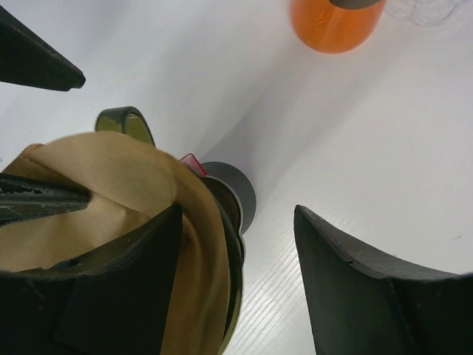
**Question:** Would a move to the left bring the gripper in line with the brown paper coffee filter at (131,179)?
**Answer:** yes

